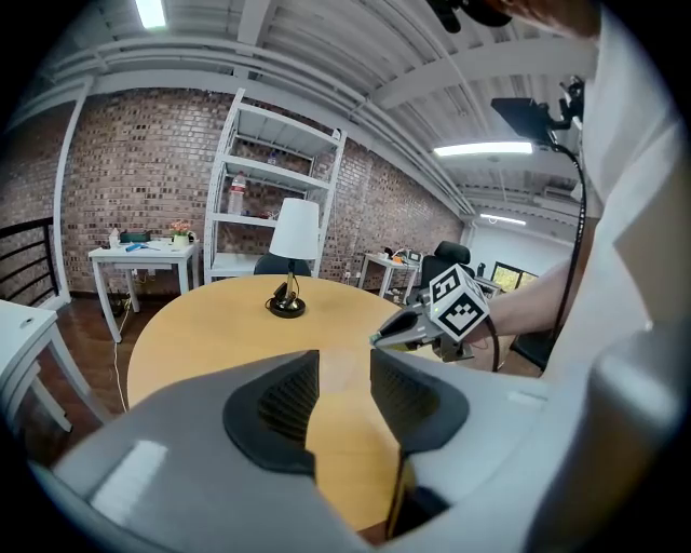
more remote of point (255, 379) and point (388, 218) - point (388, 218)
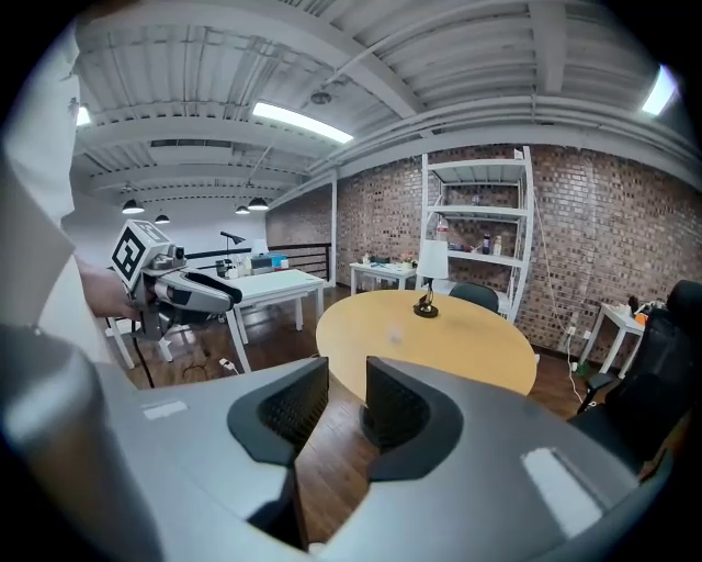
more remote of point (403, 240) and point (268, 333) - point (403, 240)
